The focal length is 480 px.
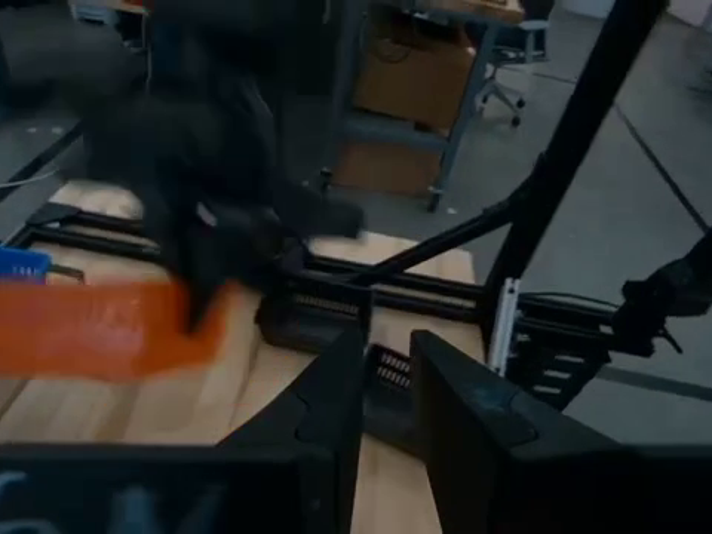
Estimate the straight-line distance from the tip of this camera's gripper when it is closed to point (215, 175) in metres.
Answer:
0.186

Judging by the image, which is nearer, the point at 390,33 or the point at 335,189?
the point at 390,33

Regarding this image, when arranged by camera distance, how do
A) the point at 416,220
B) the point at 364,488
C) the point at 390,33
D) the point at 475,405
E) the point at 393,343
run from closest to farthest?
the point at 475,405 → the point at 364,488 → the point at 393,343 → the point at 390,33 → the point at 416,220

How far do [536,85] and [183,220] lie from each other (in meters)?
4.830

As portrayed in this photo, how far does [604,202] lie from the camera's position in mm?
3007

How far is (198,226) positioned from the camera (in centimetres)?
26.6

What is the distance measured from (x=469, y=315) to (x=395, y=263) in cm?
16.1

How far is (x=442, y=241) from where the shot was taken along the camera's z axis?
0.684 metres

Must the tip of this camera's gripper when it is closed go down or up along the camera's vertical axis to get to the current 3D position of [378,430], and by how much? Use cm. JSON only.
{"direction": "down", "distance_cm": 18.5}

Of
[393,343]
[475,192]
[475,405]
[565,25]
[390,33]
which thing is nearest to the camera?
[475,405]

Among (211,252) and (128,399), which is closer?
(211,252)

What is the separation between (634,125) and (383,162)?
9.166 feet

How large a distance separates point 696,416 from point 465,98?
1638 millimetres

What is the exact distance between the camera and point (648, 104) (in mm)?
4624

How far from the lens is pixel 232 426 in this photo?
1.898ft

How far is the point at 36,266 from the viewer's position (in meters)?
0.457

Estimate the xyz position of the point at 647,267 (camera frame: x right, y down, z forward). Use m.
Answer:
(1.544, 0.005, 2.557)

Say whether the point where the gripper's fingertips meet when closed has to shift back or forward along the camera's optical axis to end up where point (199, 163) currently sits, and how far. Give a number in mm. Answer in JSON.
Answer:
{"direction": "forward", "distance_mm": 143}

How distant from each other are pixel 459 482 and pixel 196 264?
225 mm

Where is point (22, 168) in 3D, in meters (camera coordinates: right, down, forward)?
(-1.672, -0.495, 2.361)

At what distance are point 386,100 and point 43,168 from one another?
69.35 inches

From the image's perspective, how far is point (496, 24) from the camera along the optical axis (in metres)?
2.013

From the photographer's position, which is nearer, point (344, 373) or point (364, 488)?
point (344, 373)

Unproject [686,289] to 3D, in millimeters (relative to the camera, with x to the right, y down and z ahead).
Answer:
(484, 34, 706)

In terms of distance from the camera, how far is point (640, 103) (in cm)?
458.1

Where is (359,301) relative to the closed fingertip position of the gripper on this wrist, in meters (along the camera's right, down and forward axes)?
(-0.003, 0.034, 0.632)

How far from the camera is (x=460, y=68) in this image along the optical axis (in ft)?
7.183
